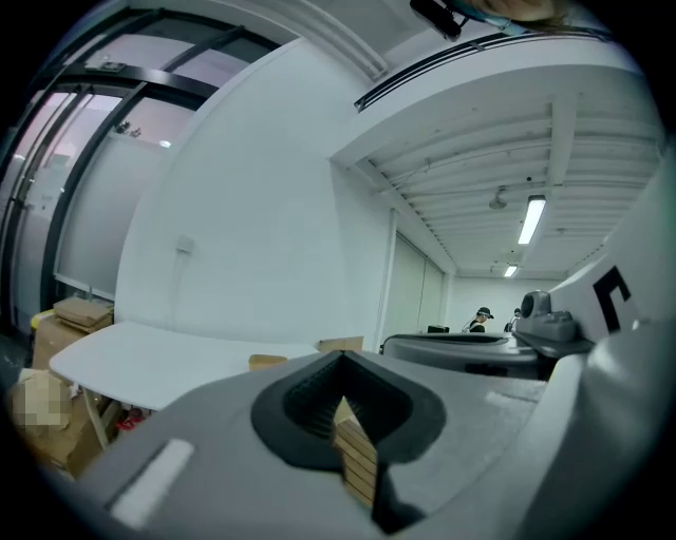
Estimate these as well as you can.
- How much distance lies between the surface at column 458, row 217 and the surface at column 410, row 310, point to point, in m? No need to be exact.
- About 1.8 m apart.
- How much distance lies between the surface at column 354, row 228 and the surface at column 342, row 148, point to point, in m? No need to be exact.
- About 0.7 m apart.
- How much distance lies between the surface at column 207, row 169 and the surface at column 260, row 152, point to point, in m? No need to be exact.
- About 0.4 m apart.
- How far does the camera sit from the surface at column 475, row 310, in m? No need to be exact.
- The camera is 3.8 m from the surface at column 475, row 310.
